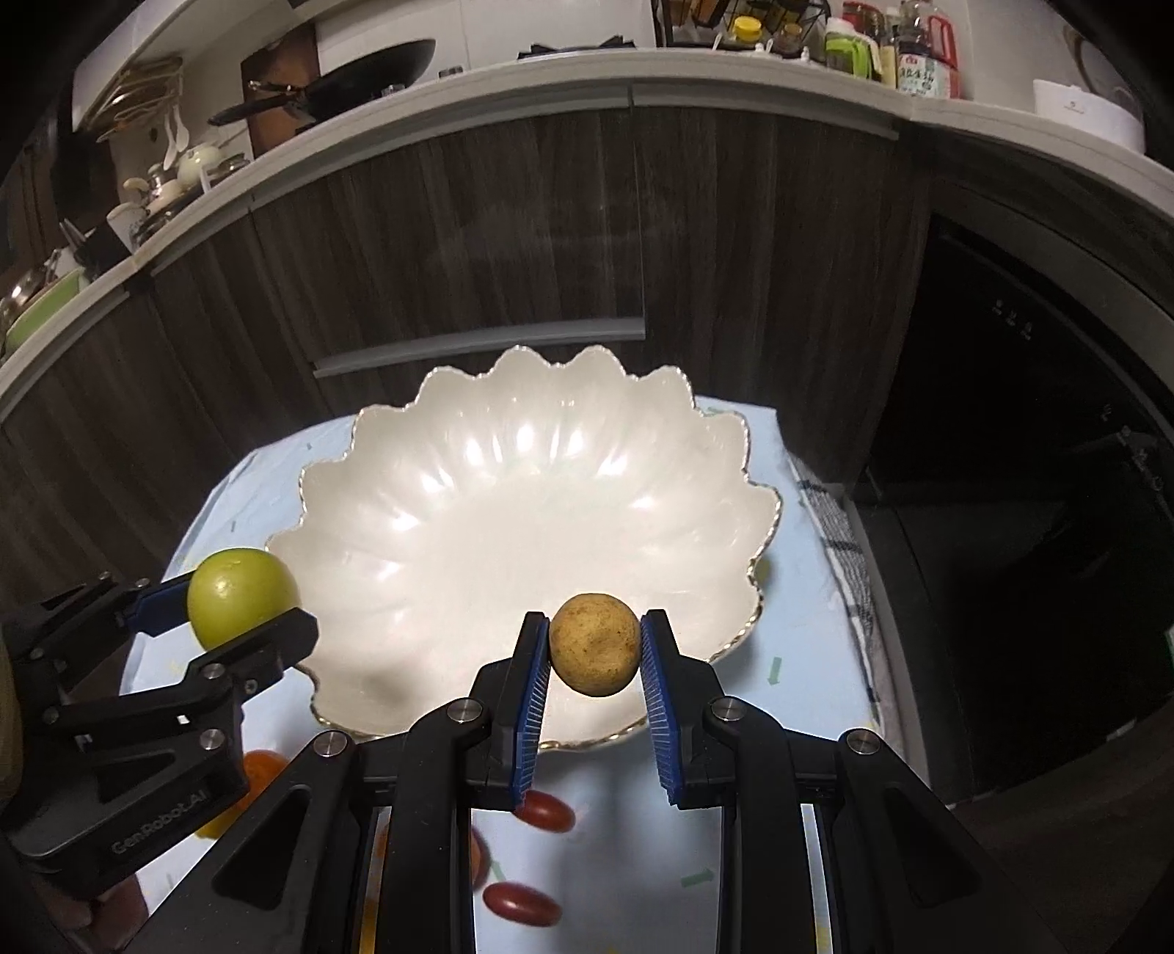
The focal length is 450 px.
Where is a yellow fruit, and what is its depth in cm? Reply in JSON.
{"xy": [238, 591], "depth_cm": 11.6}
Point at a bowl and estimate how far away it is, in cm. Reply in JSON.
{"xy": [523, 485], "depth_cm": 31.6}
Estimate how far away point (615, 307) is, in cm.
59.0
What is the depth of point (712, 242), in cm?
50.6
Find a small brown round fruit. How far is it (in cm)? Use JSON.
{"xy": [593, 627], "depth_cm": 10.9}
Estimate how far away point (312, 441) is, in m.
0.392
